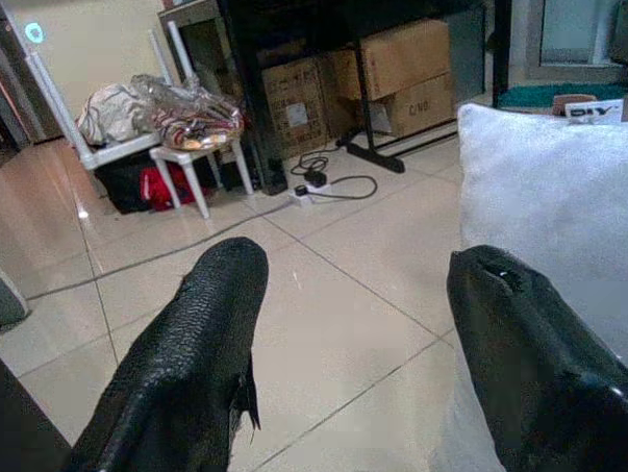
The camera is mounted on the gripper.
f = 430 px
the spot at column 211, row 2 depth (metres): 1.282
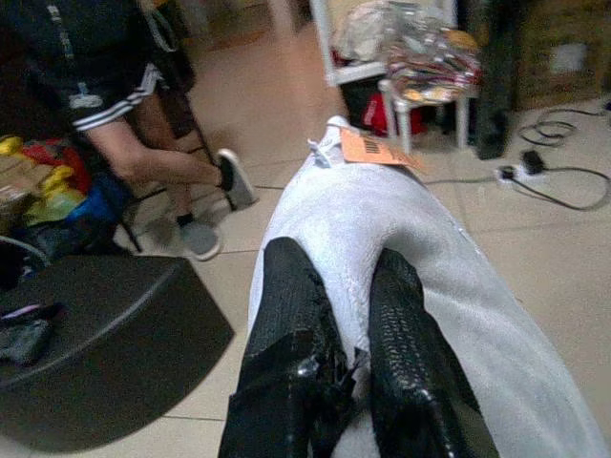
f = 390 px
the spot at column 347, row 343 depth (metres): 0.066
